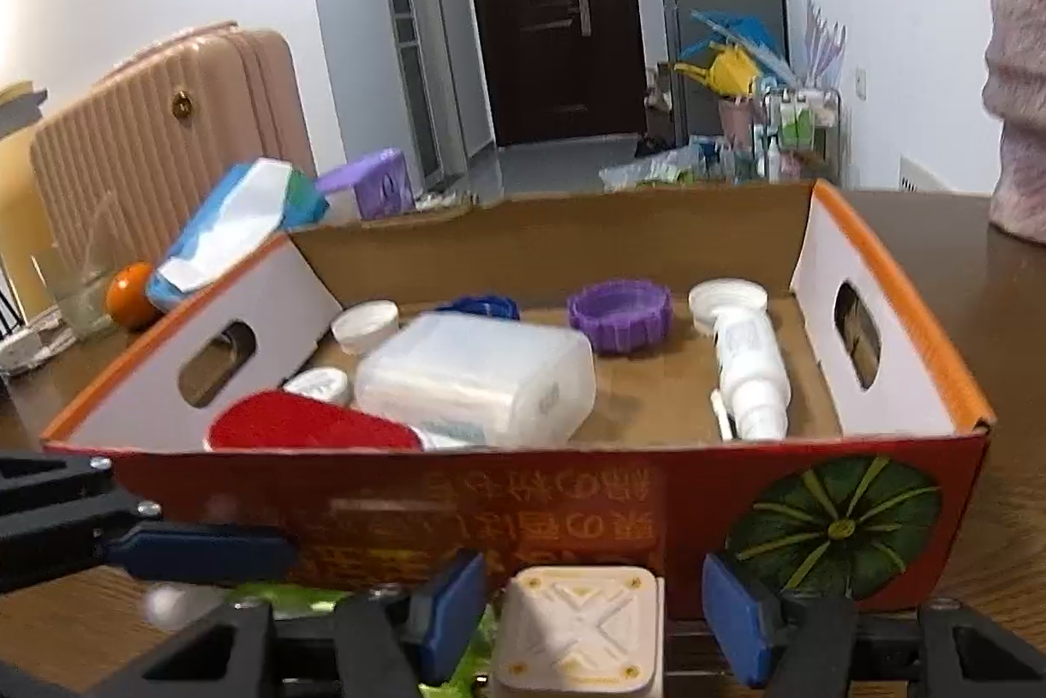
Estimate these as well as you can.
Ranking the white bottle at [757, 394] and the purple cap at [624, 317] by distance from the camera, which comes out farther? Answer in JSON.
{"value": "purple cap"}

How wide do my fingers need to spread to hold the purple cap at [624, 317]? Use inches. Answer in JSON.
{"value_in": 2.0}

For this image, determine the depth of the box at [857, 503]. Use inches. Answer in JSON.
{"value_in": 6.0}

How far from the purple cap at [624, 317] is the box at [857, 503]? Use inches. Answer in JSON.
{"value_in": 7.1}

